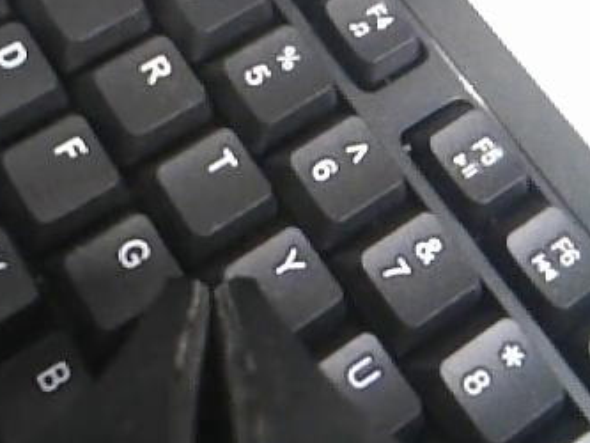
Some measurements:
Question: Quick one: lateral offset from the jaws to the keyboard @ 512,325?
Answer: right by 0.045 meters

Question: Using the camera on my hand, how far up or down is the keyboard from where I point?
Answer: up by 0.003 meters

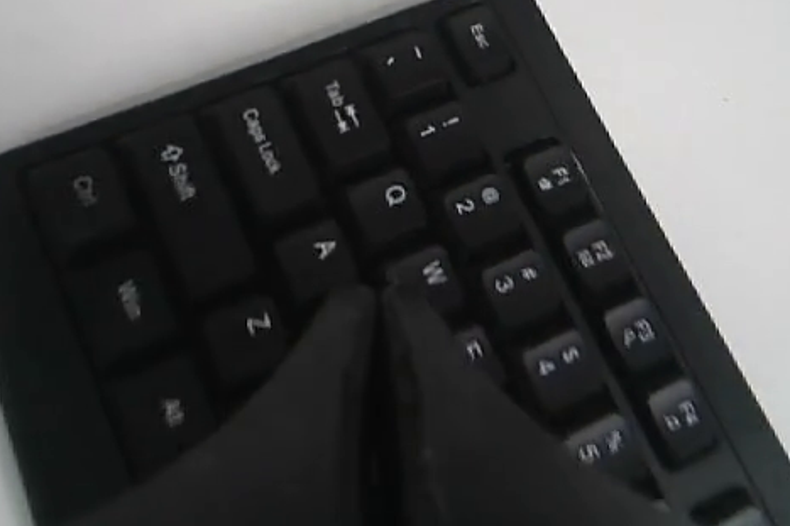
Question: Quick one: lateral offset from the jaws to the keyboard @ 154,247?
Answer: left by 0.044 meters

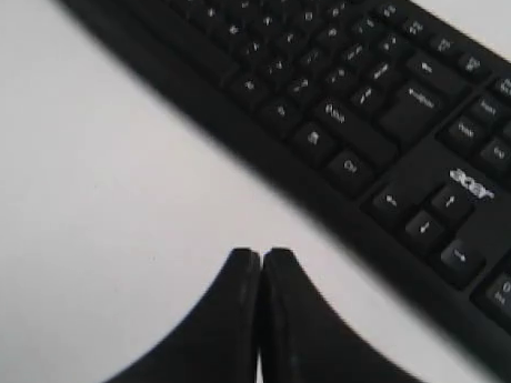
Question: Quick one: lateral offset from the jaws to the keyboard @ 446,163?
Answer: right by 0.093 meters

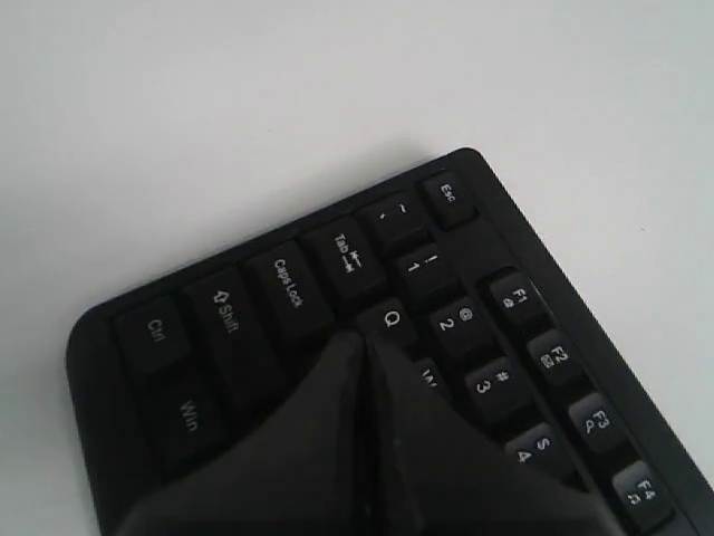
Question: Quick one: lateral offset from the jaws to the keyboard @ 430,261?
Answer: right by 0.021 meters

